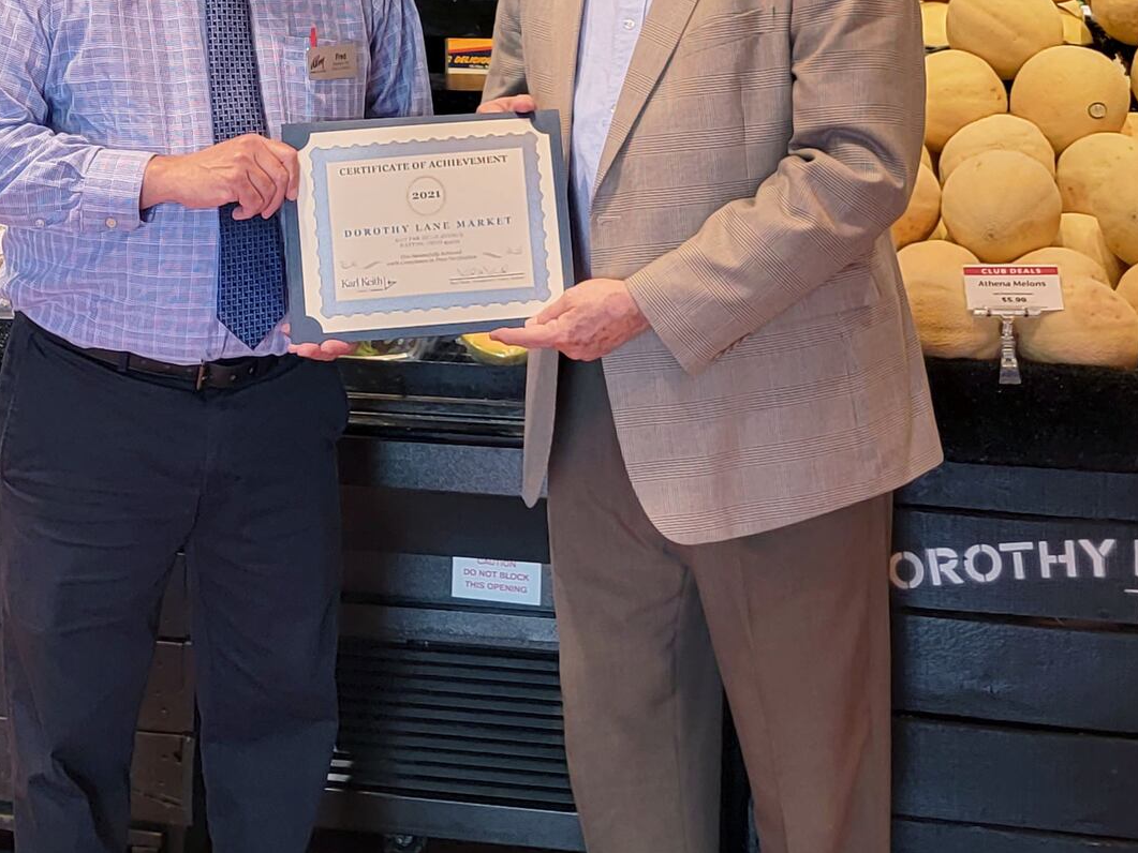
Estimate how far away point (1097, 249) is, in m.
2.807
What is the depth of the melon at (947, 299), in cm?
267.2
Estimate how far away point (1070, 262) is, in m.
2.682
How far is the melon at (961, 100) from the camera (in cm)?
300.0
